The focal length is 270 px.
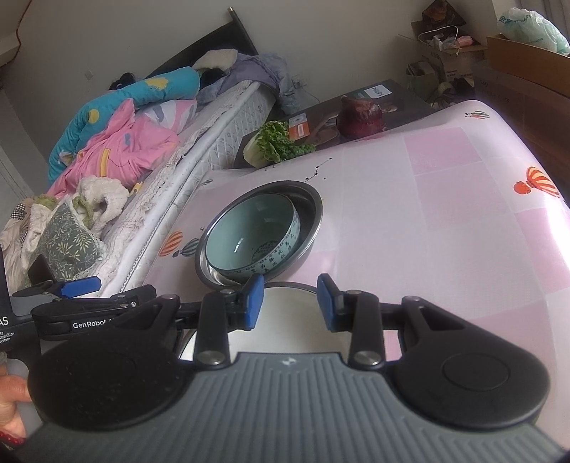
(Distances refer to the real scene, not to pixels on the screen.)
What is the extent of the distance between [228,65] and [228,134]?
0.76m

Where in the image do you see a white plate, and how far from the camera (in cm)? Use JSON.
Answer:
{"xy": [285, 335], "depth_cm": 22.4}

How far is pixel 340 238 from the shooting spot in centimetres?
30.1

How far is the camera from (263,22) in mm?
1377

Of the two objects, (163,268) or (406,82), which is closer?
(163,268)

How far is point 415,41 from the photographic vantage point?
4.001 feet

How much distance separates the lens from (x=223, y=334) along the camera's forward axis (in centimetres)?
6.7

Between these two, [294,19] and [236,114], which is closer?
[236,114]

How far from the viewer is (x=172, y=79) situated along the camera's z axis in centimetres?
98.9

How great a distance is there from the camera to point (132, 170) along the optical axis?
733 mm

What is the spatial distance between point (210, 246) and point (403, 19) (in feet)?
5.82

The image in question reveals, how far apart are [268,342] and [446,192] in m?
0.25

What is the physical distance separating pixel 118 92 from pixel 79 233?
0.69 metres

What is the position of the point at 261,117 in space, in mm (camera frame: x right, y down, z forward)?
(-147, -534, 1353)

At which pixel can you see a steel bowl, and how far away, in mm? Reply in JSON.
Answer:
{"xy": [310, 207], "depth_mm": 300}

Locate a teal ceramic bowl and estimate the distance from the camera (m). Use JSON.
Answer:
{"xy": [253, 235], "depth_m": 0.337}

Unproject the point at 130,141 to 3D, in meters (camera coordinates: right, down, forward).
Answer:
(-0.544, -0.259, 0.769)

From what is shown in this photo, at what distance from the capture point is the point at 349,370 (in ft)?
0.17

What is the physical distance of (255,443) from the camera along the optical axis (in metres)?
0.03

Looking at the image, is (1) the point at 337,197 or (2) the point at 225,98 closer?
(1) the point at 337,197
